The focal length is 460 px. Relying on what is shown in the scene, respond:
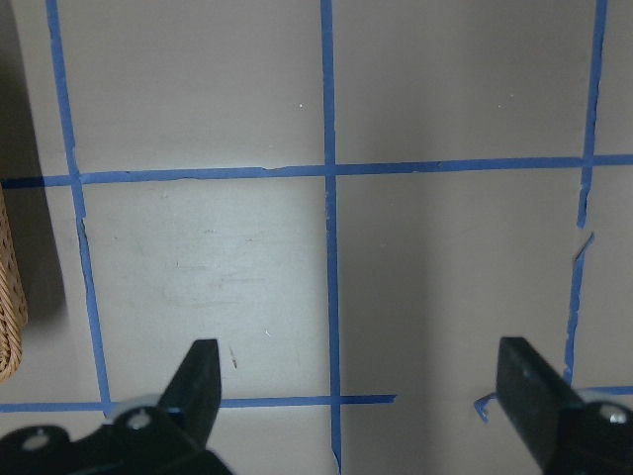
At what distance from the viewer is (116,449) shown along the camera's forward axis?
0.092 metres

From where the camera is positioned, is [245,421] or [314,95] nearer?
[314,95]

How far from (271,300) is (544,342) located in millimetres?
273

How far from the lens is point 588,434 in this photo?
0.095 meters

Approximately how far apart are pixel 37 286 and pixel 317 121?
31.6 centimetres

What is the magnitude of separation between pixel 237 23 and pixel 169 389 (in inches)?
14.67

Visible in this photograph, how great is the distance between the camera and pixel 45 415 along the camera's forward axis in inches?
18.58

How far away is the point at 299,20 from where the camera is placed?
0.405 m

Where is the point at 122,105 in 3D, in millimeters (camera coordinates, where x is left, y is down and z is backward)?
(179, -122, -417)

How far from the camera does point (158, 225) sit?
1.431ft

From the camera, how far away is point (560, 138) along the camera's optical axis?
0.421 metres

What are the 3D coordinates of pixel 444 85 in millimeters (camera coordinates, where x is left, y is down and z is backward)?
(-113, -139, -414)

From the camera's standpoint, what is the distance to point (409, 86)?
0.414m

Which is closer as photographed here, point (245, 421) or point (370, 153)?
point (370, 153)

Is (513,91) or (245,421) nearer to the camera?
(513,91)

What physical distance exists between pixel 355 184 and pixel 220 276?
158 millimetres

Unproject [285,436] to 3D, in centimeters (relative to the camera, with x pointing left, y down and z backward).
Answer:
(3.5, 20.5, -47.5)

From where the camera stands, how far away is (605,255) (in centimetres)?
44.0

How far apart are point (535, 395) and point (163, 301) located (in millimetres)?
394

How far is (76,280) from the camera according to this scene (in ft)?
1.462

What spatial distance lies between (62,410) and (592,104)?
23.48 inches
